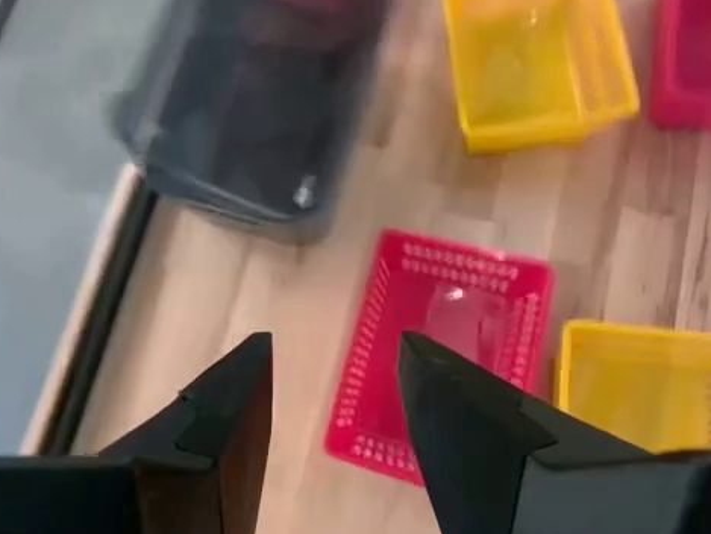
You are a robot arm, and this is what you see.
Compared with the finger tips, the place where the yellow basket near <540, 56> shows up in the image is higher.
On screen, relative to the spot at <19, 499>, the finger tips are higher.
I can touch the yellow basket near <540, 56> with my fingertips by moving 18.9 cm to the right, 8.4 cm up and 33.9 cm forward.
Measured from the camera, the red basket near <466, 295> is 36.4 cm away.
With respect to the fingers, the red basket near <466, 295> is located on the right.
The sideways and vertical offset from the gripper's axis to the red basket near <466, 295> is 11.5 cm to the right and 8.5 cm down.
